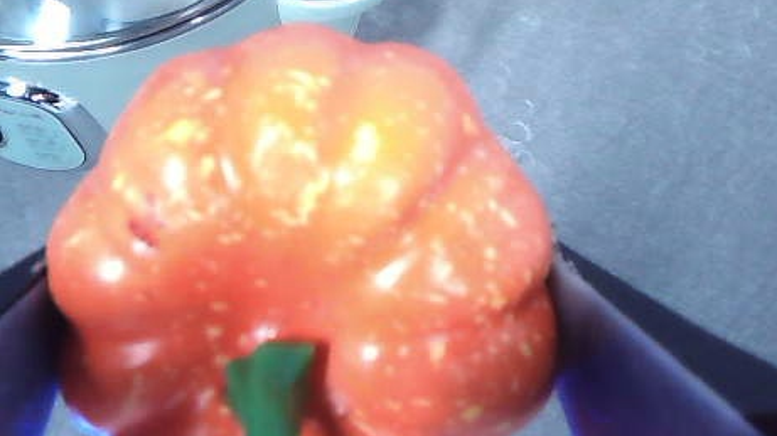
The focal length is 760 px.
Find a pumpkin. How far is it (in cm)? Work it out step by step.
Pixel: (312, 214)
Edge pixels: (49, 270), (548, 270)
Apparent size = 548 - 49 = 499 px
True size ~ 6.5 cm
Distance = focal length * true size / apparent size = 760 * 6.5 / 499 = 9.9 cm
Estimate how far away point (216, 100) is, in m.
0.103
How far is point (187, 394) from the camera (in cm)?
8.1
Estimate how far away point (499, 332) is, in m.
0.095
